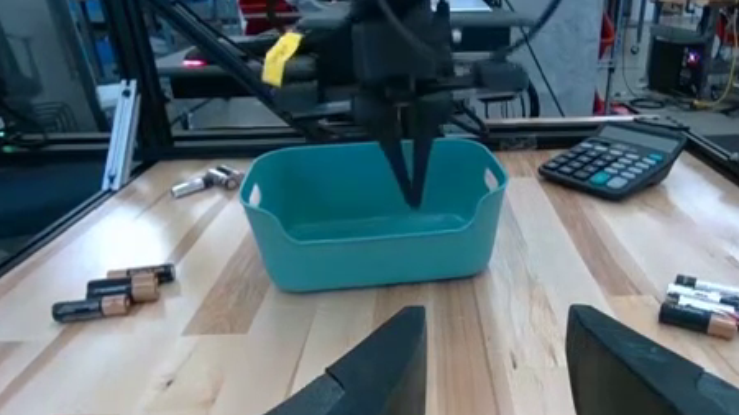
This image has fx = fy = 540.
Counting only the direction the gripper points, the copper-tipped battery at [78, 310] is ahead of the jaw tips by 24.7 cm.
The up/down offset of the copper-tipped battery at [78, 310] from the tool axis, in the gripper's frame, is 12.6 cm down.
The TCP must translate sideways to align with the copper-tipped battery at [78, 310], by 27.6 cm to the left.
